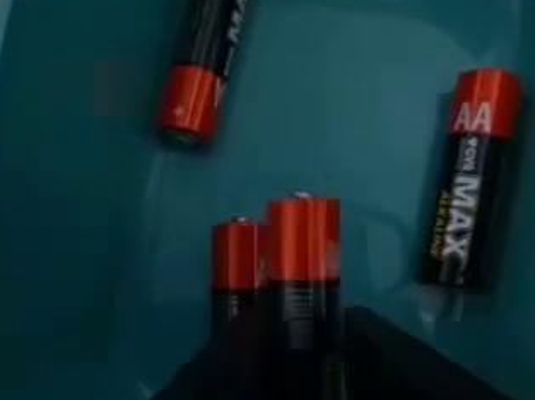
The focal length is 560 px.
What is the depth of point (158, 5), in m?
0.12
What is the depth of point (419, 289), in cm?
11.9
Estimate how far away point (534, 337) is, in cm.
9.7
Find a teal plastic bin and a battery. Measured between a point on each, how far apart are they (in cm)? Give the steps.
Teal plastic bin: pixel (67, 311), depth ~ 10.6 cm
Battery: pixel (212, 28), depth ~ 12.1 cm
Difference in the image plane ~ 6.6 cm
Depth difference = 12.1 - 10.6 = 1.5 cm
Total distance = sqrt(difference in the image plane**2 + depth difference**2) = sqrt(6.6**2 + 1.5**2) = 6.8 cm
